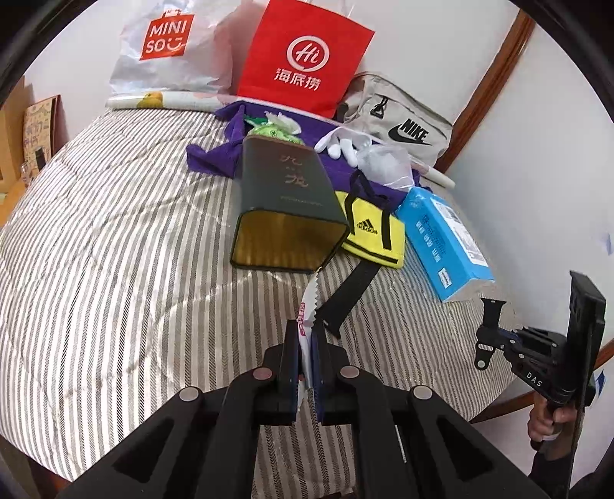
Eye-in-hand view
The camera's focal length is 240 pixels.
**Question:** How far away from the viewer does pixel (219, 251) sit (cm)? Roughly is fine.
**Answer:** 18cm

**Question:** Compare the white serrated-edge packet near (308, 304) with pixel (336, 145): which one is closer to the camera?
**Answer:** The white serrated-edge packet near (308, 304)

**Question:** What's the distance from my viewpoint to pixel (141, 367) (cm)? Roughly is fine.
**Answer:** 11cm

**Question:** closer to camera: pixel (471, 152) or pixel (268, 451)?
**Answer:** Pixel (268, 451)

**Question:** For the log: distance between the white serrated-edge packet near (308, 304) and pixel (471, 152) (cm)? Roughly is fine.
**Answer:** 87cm

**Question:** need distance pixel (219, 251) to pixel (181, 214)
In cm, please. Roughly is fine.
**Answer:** 6cm

